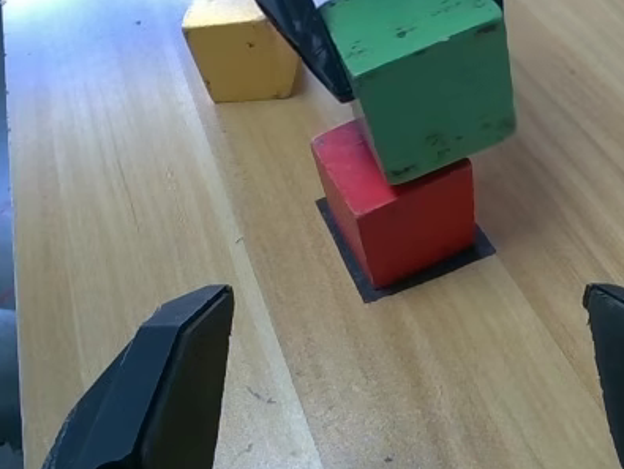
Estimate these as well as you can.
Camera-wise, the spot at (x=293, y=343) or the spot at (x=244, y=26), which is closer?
the spot at (x=293, y=343)

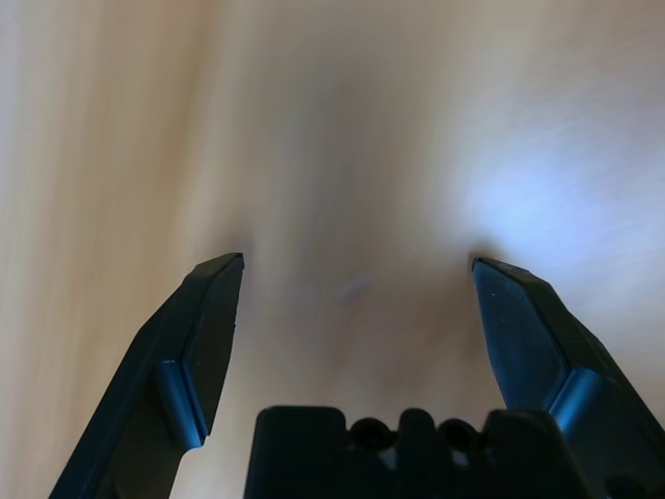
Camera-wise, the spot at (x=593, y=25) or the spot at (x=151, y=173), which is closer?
the spot at (x=593, y=25)

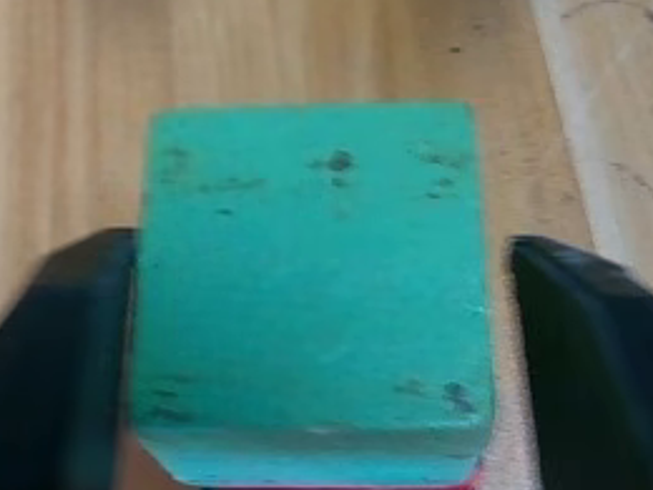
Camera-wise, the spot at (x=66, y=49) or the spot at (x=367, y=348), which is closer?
the spot at (x=367, y=348)

